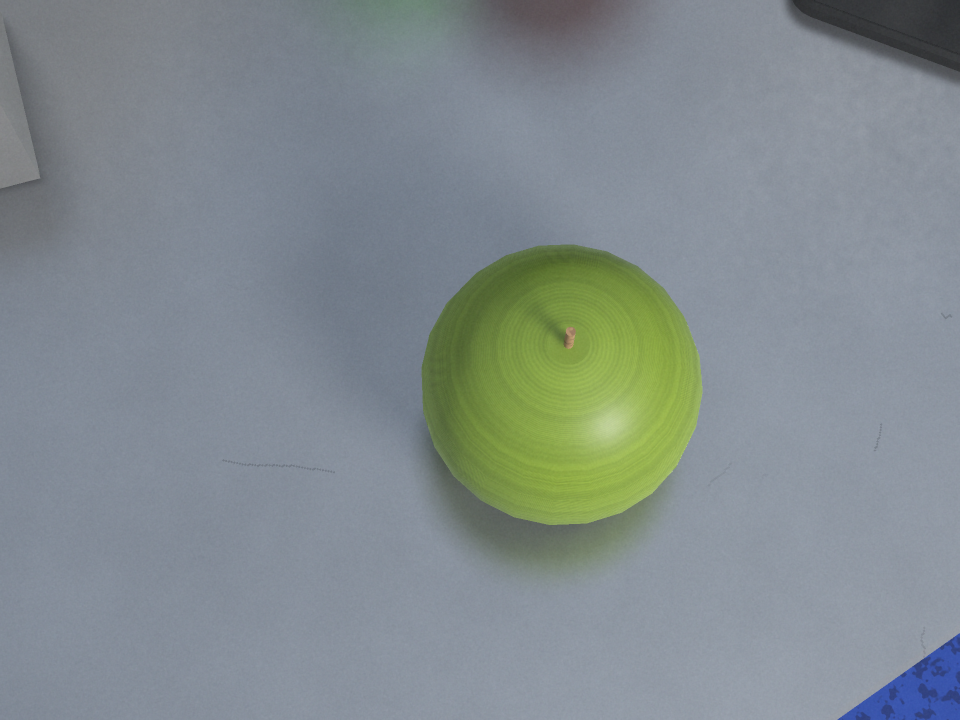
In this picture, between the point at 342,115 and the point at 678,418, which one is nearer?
the point at 678,418

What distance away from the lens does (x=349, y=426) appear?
0.530 meters

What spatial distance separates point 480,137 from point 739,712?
0.191 meters

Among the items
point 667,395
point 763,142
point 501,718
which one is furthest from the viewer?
point 763,142

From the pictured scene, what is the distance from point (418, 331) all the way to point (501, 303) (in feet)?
0.235

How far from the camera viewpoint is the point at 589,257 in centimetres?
48.3

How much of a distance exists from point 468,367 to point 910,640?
0.154 metres

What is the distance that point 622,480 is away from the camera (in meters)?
0.472

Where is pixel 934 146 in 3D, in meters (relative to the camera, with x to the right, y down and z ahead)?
(0.141, -0.066, 0.560)

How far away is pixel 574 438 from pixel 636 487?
2.7cm

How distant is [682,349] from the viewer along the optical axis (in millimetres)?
478

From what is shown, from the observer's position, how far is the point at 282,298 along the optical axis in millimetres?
542

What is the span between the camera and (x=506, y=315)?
46.9 cm

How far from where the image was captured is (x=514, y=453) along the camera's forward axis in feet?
1.531

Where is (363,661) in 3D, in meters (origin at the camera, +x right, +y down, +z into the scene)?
(-0.033, 0.085, 0.509)

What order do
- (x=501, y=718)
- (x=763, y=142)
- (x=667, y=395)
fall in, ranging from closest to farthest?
(x=667, y=395) → (x=501, y=718) → (x=763, y=142)

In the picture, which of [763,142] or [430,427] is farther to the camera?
[763,142]

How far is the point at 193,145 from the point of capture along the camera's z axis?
0.557m

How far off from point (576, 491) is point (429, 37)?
0.173m

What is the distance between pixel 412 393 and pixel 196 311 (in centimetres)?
7.0

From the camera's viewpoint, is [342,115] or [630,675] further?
[342,115]

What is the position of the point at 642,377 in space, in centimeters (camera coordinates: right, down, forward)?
(4.2, 0.5, 46.6)

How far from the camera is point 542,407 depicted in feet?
1.514
